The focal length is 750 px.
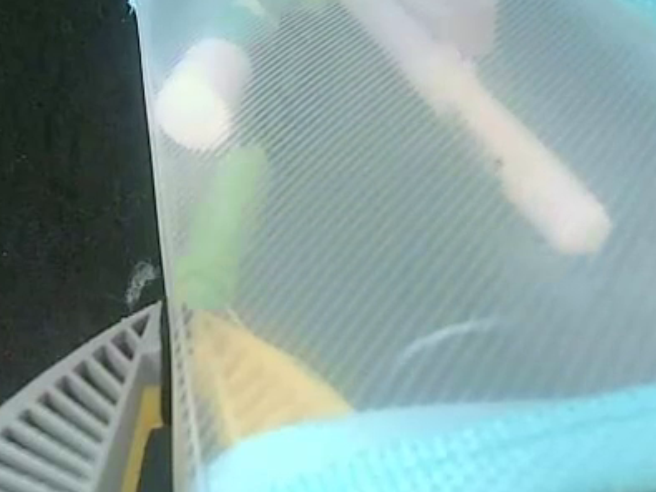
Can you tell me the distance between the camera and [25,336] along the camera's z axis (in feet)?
0.832

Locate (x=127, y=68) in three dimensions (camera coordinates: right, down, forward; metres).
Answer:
(-0.066, -0.058, 0.242)

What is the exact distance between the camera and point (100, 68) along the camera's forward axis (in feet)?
0.793

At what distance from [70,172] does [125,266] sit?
0.121ft

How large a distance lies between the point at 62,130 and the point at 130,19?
43mm

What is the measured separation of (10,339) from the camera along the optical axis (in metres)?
0.253

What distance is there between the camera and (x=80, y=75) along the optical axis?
0.241 m

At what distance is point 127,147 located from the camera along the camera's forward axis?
24.6 cm

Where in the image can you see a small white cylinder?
(203, 93)

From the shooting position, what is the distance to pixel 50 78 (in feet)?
0.789

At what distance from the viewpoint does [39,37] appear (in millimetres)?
238

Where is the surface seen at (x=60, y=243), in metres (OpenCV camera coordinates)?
(-0.091, -0.001, 0.250)

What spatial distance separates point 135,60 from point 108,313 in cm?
8.6

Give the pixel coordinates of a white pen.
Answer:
[469,105]

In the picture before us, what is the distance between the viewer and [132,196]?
250 mm
